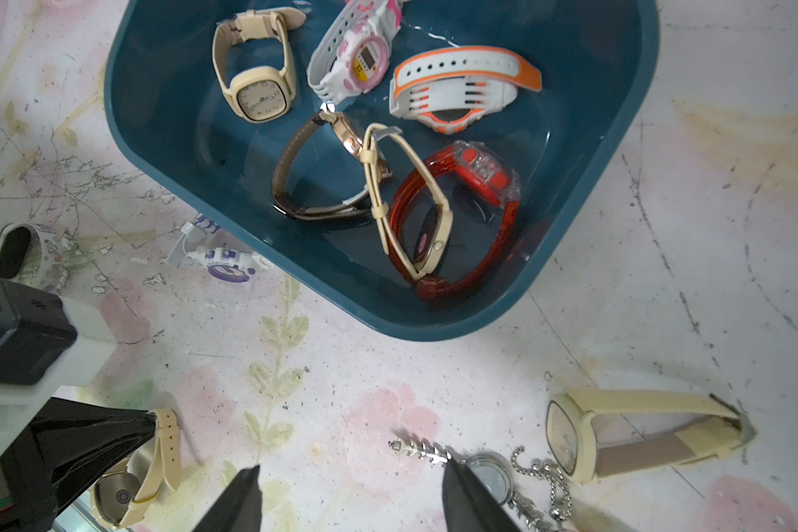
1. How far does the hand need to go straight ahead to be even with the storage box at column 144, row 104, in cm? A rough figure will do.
Approximately 17 cm
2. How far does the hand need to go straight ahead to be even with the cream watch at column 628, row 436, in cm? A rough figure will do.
Approximately 6 cm
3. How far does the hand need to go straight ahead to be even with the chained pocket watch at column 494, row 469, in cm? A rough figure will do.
Approximately 6 cm
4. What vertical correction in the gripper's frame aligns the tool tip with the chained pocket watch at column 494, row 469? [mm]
76 mm down
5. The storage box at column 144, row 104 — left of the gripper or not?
Yes
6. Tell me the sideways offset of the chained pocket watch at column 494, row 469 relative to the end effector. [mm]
79 mm to the right
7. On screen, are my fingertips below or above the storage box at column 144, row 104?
Below
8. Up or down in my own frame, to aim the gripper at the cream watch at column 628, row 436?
Down
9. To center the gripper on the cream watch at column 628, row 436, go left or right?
Right
